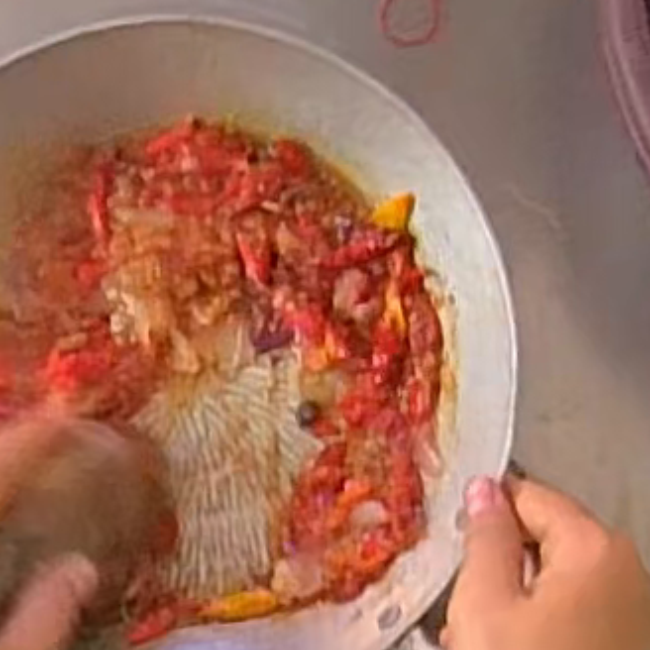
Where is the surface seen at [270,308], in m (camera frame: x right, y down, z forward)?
(-0.024, -0.007, 0.501)

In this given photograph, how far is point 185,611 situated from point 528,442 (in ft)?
0.549

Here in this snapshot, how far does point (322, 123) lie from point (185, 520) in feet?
0.596

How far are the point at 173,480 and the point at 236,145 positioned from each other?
0.150 m

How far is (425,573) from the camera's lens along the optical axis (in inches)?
17.23

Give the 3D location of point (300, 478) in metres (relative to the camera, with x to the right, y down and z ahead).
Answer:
(-0.011, 0.067, 0.493)

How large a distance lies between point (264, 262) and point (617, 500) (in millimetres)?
182

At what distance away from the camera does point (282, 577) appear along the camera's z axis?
1.582 feet

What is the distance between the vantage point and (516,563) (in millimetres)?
396

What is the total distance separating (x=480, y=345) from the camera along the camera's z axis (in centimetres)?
45.5

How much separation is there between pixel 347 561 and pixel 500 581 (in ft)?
0.326

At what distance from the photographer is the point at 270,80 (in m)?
0.487

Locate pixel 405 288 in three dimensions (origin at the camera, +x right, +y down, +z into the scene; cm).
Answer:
(3.4, -1.5, 48.3)

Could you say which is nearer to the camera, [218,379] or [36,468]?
[36,468]

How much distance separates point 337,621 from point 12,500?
0.141 meters

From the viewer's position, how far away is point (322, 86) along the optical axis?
1.557ft

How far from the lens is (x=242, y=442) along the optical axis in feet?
1.639

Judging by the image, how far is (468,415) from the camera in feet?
1.502

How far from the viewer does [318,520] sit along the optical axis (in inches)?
19.11

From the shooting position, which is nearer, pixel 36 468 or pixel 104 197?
pixel 36 468
